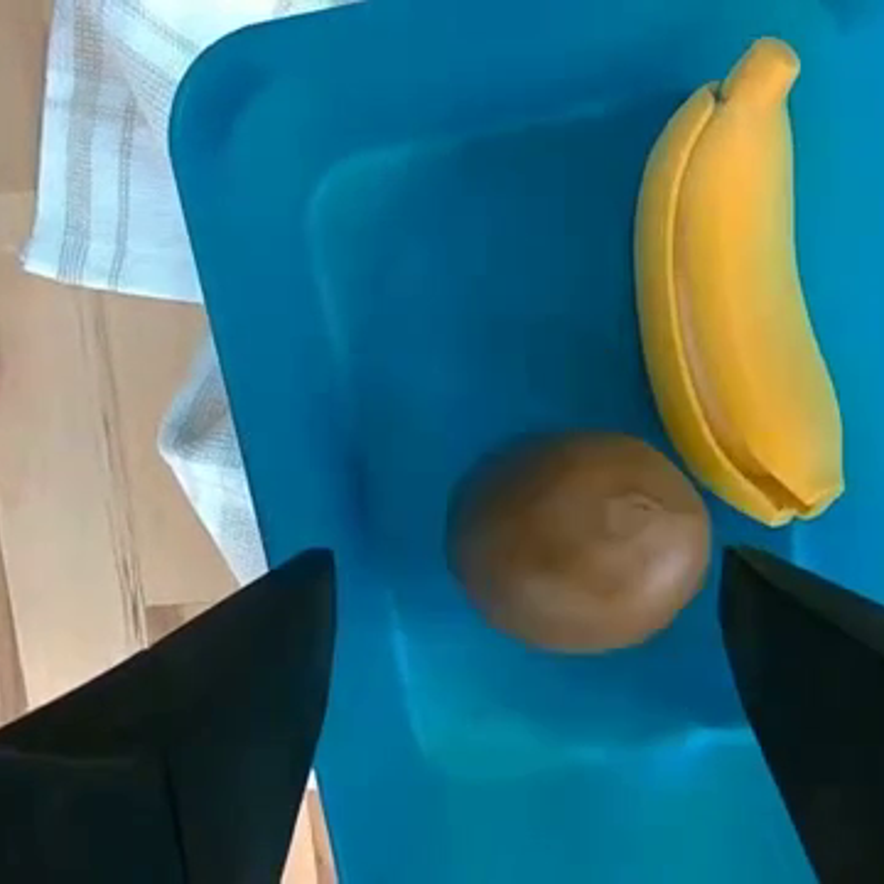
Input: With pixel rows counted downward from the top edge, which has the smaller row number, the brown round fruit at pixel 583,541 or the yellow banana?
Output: the yellow banana
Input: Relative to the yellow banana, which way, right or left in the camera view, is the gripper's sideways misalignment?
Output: left
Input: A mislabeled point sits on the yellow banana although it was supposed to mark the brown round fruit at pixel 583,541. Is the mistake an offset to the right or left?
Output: right
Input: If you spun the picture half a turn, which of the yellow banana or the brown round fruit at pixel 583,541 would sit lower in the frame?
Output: the yellow banana
